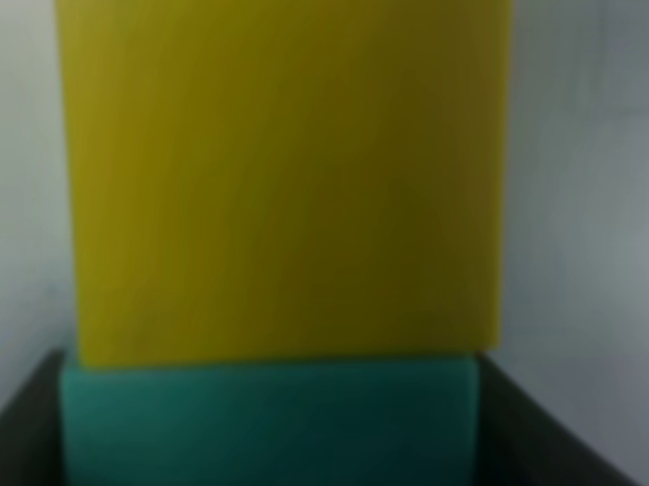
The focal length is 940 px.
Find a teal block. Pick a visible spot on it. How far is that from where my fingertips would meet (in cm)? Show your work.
Where the fingertips would meet: at (238, 389), depth ≈ 12.0 cm
Teal block: at (266, 423), depth ≈ 10.1 cm
Ahead = object depth - fingertip depth = 10.1 - 12.0 = -1.9 cm
Right of the fingertips ≈ 0.3 cm
Down from the fingertips ≈ -0.1 cm
Straight-line distance = sqrt(ahead^2 + right^2 + down^2) = sqrt((-1.9)^2 + 0.3^2 + (-0.1)^2) = 1.9 cm
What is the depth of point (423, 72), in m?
0.095
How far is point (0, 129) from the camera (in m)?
0.120
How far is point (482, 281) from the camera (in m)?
0.100
